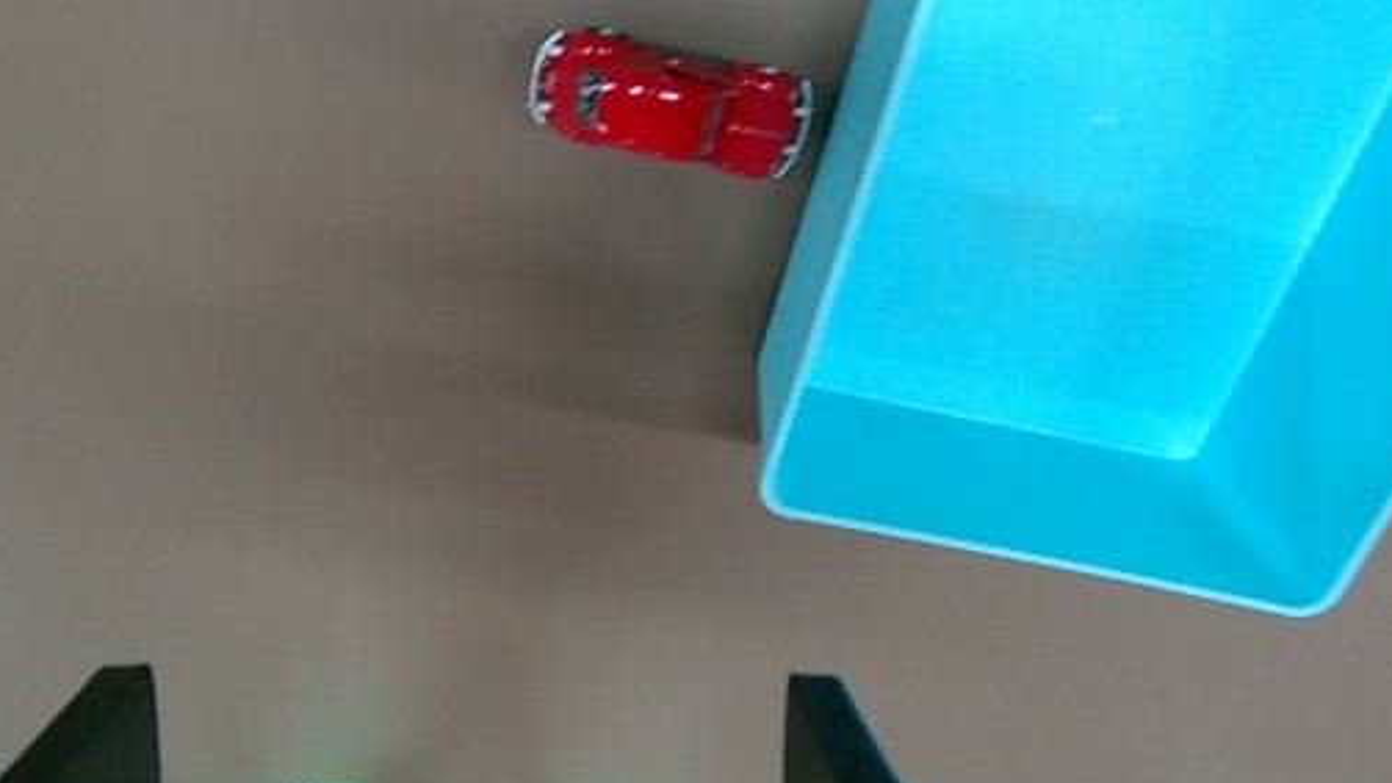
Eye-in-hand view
Q: Determine the physical width of the toy.
A) 43 mm
B) 78 mm
C) 140 mm
D) 24 mm
A: A)
Q: Please tell me how long the toy is.
A) 347 mm
B) 199 mm
C) 114 mm
D) 606 mm
A: C)
Q: Estimate, in the real 3D scene, the distance from the box seen at (1293, 394) to the toy seen at (671, 103).
A) 304 mm
B) 217 mm
A: A)
